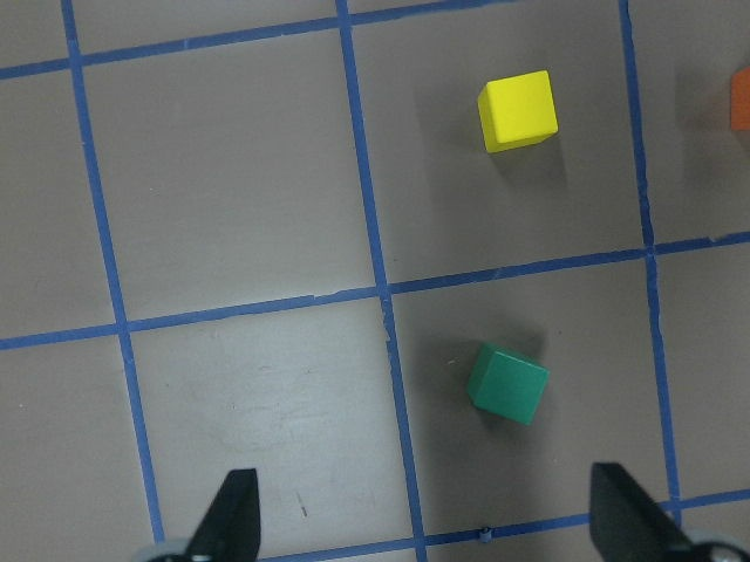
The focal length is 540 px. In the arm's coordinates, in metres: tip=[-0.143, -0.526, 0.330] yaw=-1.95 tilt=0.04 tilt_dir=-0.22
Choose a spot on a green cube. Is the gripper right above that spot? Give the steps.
Green cube: pixel (506, 382)
Going straight down, the gripper lands at: (394, 322)
Error right in the image ≈ 0.091 m
Error up in the image ≈ -0.044 m
Image right, in the arm's axes = (cos(yaw), sin(yaw)) = (cos(-1.95), sin(-1.95)) = (-0.370, -0.929)
Image up, in the arm's axes = (-sin(yaw), cos(yaw)) = (0.929, -0.370)
Move = error right × image right + error up × image up = 0.091 × (-0.370, -0.929) + (-0.044) × (0.929, -0.370) = (-0.075, -0.068) m
New position = tip + move = (-0.143, -0.526) + (-0.075, -0.068) = (-0.218, -0.594) m
Length of the move = √((-0.075)² + (-0.068)²) = 0.101 m
Lined up (within 0.02 m)? 0.101 ≥ 0.02, so no
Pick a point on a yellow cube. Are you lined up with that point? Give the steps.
Yellow cube: pixel (518, 111)
Going straight down, the gripper lands at: (394, 322)
Error right in the image ≈ 0.099 m
Error up in the image ≈ 0.176 m
Image right, in the arm's axes = (cos(yaw), sin(yaw)) = (cos(-1.95), sin(-1.95)) = (-0.370, -0.929)
Image up, in the arm's axes = (-sin(yaw), cos(yaw)) = (0.929, -0.370)
Move = error right × image right + error up × image up = 0.099 × (-0.370, -0.929) + 0.176 × (0.929, -0.370) = (0.127, -0.157) m
New position = tip + move = (-0.143, -0.526) + (0.127, -0.157) = (-0.016, -0.683) m
Length of the move = √(0.127² + (-0.157)²) = 0.202 m
Lined up (within 0.02 m)? 0.202 ≥ 0.02, so no
